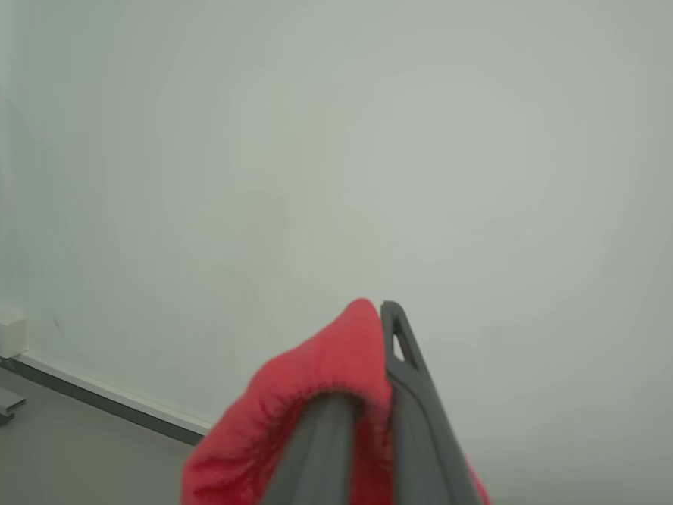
[request] If I'm looking through this camera, how far away is the small wall box at (2, 334)? Reply in plain English.
[reply] Looks like 0.877 m.
[request] Please report the distance between the lens and the point at (467, 323). Reply in plain English.
[reply] Somewhere near 0.584 m.
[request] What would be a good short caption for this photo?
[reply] Gripper holding a red cloth
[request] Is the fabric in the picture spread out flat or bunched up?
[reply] It is bunched up and draped between the gripper's fingers.
[request] Compute the depth of the point at (501, 280) in camera coordinates. Reply in plain English.
[reply] The depth is 0.557 m.
[request] What's the range from the camera to the point at (183, 391)? Reply in plain English.
[reply] The depth is 0.799 m.
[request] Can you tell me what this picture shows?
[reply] A grey gripper holds a piece of soft red fabric in front of a plain pale wall, with a grey floor visible at the lower left.
